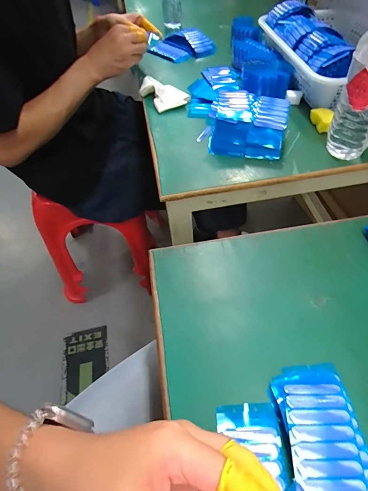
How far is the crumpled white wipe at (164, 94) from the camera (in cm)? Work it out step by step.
Opposite edges: (142, 82), (186, 104)
Real span ~ 10.4 cm
Span in the image = sqrt((186 - 142)**2 + (104 - 82)**2) = 49 px
Focal length ~ 310 px
Distance from the camera = focal length * real span / span in the image = 310 * 10.4 / 49 = 65.8 cm
